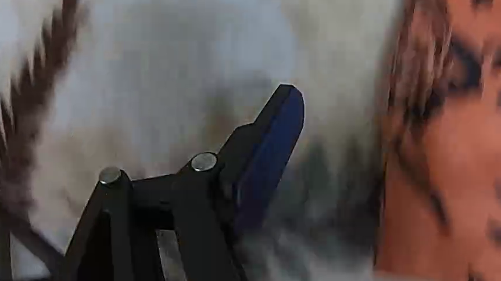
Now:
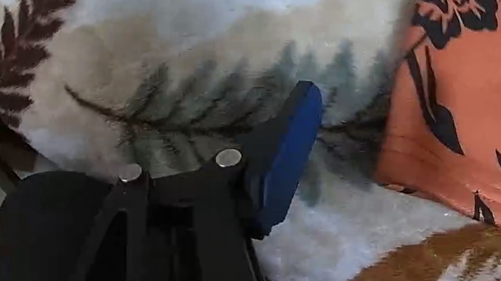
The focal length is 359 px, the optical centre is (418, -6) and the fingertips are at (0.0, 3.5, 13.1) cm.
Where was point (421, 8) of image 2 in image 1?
[396, 89]
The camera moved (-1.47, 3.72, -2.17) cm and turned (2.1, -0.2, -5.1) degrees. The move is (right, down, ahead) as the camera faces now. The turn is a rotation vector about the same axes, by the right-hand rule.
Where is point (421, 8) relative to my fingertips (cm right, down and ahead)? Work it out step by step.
Match in image 1: (396, 89)
Lens distortion: small
With the camera's turn undone = (396, 89) rotated by (-2.1, 0.2, 5.1) degrees = (388, 101)
Disparity in y = 101 - 8 = 93 px
Pixels from centre = 101 - (-6) = 107 px
Depth = (focal length · move down - pixels from centre · move ahead) / disparity = (359 · 3.72 - 107 · (-2.17)) / 93 = (1335.48 - (-232.19)) / 93 = 1567.67 / 93 = 16.9 cm
Right of the camera = (x - centre x) · depth / focal length = (421 - 418) · 16.9 / 359 = 0.1 cm
Down from the camera = (y - centre y) · depth / focal length = (8 - (-6)) · 16.9 / 359 = 0.7 cm
From the fingertips = (right, down, depth) - fingertips = (0.1, 0.7, 16.9) - (0.0, 3.5, 13.1) = (0.1, -2.8, 3.8) cm
If I closed now, would that point be between the fingertips? no
